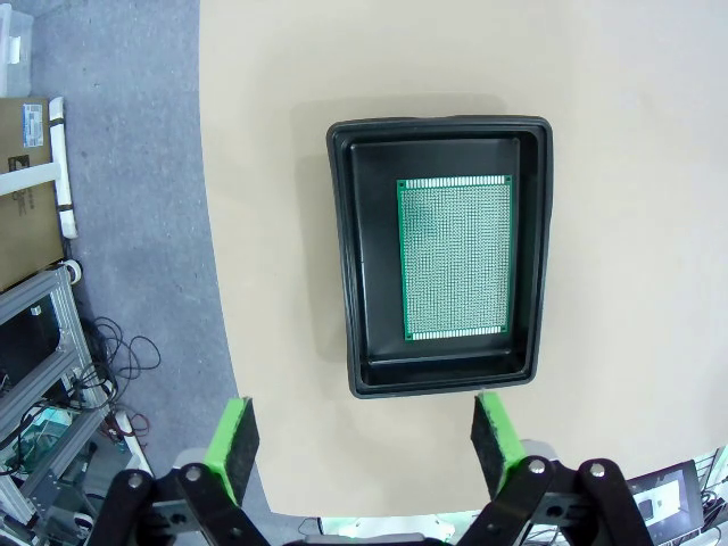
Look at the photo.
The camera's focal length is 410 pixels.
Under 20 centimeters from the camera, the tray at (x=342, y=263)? no
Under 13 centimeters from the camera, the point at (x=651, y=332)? no
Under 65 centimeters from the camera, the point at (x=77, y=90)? no
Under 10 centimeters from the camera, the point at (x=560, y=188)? no
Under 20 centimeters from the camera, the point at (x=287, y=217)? no
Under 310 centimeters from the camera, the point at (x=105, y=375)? yes
